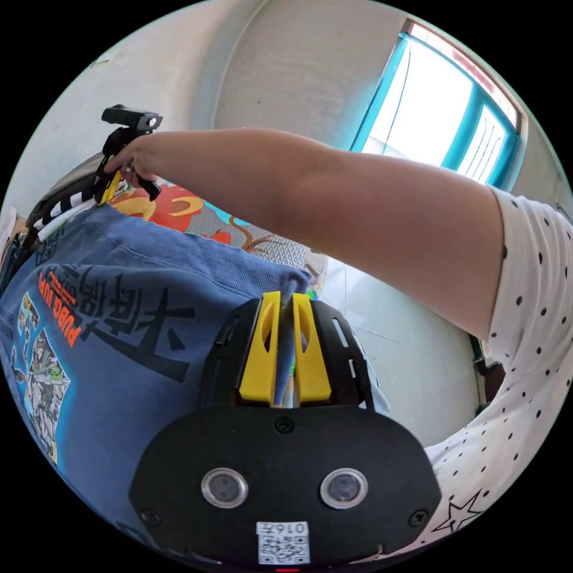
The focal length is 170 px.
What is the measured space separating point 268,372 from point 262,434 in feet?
0.094

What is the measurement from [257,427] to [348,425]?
30mm

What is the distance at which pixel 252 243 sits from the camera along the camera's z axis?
0.775 ft

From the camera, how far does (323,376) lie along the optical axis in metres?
0.068

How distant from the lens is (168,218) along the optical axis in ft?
0.771

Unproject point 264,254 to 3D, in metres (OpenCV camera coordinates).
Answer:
(-0.033, -0.052, 0.229)

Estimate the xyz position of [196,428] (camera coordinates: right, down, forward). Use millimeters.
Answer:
(-31, 46, 41)

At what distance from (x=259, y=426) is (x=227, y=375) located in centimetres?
2.9

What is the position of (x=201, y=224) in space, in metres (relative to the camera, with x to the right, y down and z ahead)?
(-0.141, -0.109, 0.241)

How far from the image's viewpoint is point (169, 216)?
240mm

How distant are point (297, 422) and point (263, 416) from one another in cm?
1.2

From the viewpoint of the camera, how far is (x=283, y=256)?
0.241 metres

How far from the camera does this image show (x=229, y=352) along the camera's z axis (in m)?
0.076

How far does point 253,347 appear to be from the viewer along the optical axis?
3.14 inches

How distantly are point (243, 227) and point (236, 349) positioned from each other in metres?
0.225

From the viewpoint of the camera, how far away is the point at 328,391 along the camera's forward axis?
62 mm

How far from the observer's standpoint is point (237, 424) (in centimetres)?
4.4
